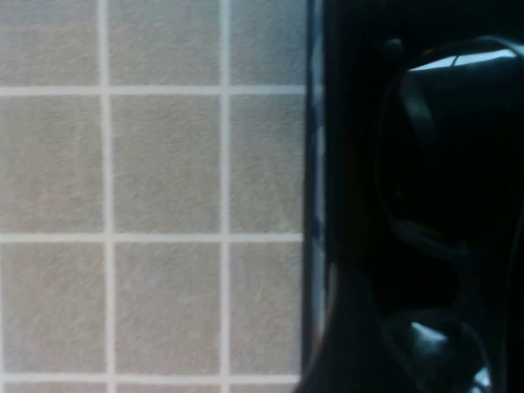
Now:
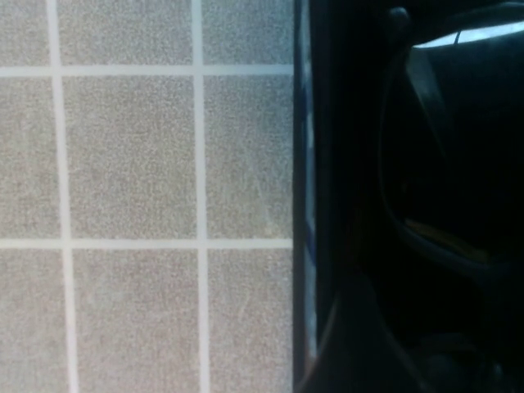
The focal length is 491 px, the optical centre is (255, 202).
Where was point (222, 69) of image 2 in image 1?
[244, 90]
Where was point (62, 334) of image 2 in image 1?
[102, 316]
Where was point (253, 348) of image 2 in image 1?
[268, 329]
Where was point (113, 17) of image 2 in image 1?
[154, 46]
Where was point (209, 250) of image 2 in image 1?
[230, 244]
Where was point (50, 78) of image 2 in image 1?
[99, 96]
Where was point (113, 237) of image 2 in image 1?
[149, 232]
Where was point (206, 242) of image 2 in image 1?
[228, 236]
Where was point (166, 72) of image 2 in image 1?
[198, 92]
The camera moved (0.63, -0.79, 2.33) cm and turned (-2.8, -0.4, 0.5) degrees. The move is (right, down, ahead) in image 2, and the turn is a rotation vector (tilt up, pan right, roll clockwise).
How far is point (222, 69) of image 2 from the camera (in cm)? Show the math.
Same point in image 1: (244, 90)
Lens distortion: small
Corrected for the turn = (244, 90) rotated by (2.8, 0.4, -0.5) degrees = (246, 65)
Parallax in x = 246 − 222 = 24 px
Pixels from centre = 246 − 255 = -9 px
Depth = (focal length × move right − pixels from centre × move ahead) / parallax = (491 × 0.63 − (-9) × 2.33) / 24 = (309.33 − (-20.97)) / 24 = 330.3 / 24 = 13.8 cm
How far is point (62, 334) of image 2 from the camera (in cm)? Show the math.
Same point in image 1: (102, 316)
Lens distortion: small
Corrected for the turn = (102, 316) rotated by (2.8, 0.4, -0.5) degrees = (108, 292)
Parallax in x = 108 − 62 = 46 px
Pixels from centre = 108 − 255 = -147 px
Depth = (focal length × move right − pixels from centre × move ahead) / parallax = (491 × 0.63 − (-147) × 2.33) / 46 = (309.33 − (-342.51)) / 46 = 651.84 / 46 = 14.2 cm
